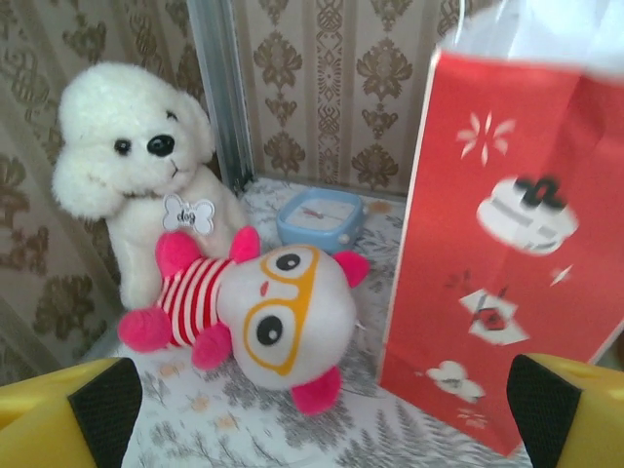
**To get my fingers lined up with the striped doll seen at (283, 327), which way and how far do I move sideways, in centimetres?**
left by 2.6cm

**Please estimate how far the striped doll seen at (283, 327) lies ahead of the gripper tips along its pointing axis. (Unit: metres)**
0.156m

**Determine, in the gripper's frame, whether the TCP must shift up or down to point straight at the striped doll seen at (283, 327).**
down

